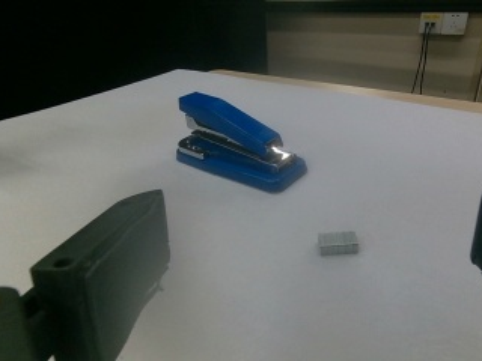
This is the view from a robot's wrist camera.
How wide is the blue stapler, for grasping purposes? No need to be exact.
57 mm

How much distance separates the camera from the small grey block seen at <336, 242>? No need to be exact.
210 mm

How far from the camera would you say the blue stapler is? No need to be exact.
296 mm

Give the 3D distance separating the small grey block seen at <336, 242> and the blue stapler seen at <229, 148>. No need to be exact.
138 mm

